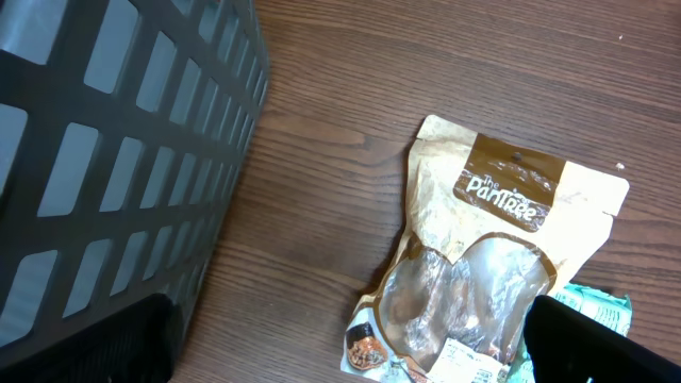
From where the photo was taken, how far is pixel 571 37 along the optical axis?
0.298 metres

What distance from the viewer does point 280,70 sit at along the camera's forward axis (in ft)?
1.010

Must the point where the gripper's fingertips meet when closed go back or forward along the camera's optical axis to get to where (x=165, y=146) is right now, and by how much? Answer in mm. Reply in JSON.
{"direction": "forward", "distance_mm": 64}

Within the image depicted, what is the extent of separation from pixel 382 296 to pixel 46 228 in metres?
0.220

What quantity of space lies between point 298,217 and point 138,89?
0.621ft

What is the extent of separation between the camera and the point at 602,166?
29.4 centimetres

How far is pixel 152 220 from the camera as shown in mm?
170

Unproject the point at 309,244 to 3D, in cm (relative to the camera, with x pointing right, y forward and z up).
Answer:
(-2.8, 30.2, -4.5)

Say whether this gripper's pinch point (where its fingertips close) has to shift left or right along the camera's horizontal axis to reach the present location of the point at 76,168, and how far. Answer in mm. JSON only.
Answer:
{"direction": "left", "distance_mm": 85}

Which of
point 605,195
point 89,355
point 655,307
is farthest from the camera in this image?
point 655,307

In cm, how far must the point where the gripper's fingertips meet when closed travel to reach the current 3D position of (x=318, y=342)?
22.7

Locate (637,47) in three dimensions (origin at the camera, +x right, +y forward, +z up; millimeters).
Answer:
(256, 296, 125)

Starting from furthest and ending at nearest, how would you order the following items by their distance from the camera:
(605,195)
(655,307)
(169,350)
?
(655,307) > (605,195) > (169,350)

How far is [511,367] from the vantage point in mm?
267

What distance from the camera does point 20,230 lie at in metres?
0.097

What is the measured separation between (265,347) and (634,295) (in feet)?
1.048

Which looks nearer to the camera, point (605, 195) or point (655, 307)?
point (605, 195)

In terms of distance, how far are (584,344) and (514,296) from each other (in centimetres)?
21.3

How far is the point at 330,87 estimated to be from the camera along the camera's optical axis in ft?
1.002

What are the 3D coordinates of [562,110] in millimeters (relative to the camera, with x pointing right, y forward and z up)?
(191, 297, 71)

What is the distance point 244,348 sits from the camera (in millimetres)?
303

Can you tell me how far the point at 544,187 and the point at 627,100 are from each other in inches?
4.87

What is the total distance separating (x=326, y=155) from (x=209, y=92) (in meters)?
0.132

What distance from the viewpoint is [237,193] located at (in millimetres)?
306

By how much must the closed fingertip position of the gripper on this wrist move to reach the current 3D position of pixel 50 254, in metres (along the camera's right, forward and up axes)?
(-0.094, 0.016, 0.013)

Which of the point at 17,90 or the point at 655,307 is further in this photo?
the point at 655,307

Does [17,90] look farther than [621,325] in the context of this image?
No
